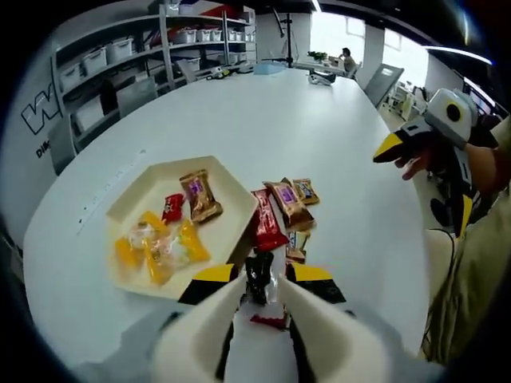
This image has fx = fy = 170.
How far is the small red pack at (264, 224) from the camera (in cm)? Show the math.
True size ≈ 6.5 cm
Opposite edges: (252, 191), (273, 249)
Size in pixels = √((273 − 252)² + (249 − 191)²) = 62 px
Distance from the camera = focal length × true size ÷ size in pixels = 170 × 6.5 ÷ 62 = 17.8 cm
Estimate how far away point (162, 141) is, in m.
0.351
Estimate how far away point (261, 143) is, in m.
0.317
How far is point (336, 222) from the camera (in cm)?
19.3
